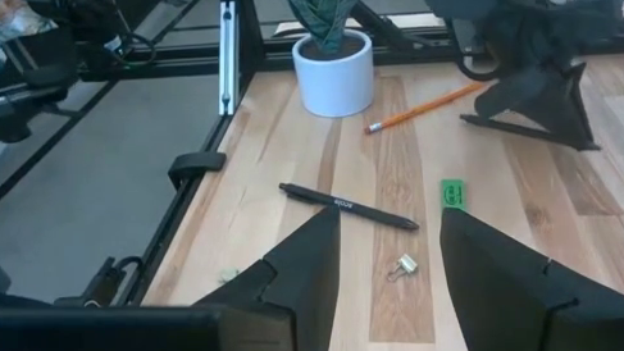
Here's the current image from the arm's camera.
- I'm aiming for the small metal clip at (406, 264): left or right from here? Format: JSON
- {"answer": "right"}
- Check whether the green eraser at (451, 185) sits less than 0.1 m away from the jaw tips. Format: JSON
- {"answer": false}
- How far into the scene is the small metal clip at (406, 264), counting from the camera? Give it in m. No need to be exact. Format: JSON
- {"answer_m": 0.34}
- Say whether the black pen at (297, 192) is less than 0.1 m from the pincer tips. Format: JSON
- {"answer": false}
